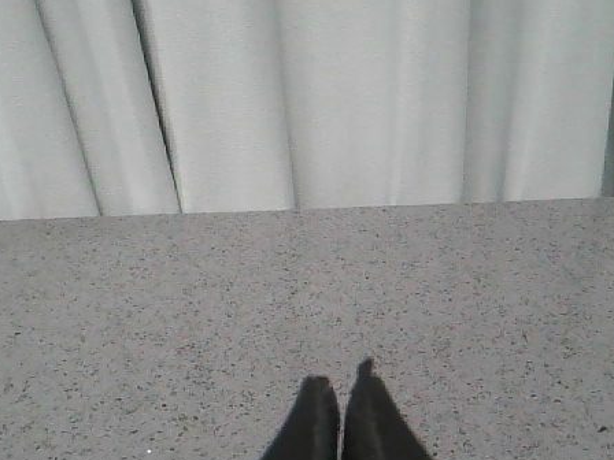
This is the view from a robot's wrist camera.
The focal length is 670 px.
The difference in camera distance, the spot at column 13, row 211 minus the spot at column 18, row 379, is 163 millimetres.
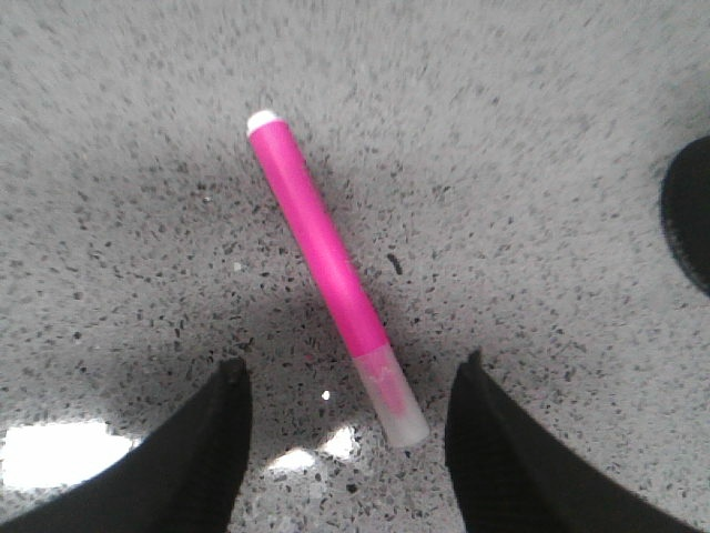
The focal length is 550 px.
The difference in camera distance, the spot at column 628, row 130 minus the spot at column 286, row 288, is 42 millimetres.
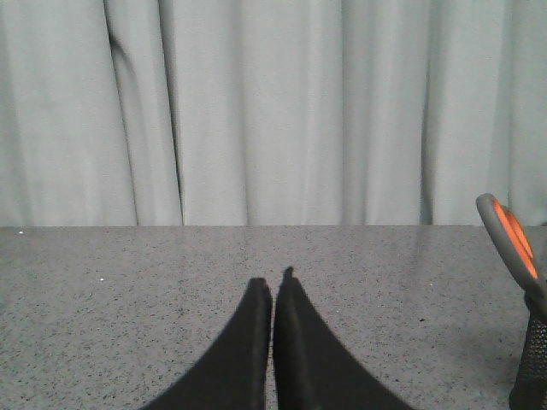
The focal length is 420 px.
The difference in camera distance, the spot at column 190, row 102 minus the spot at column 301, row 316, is 529 millimetres.
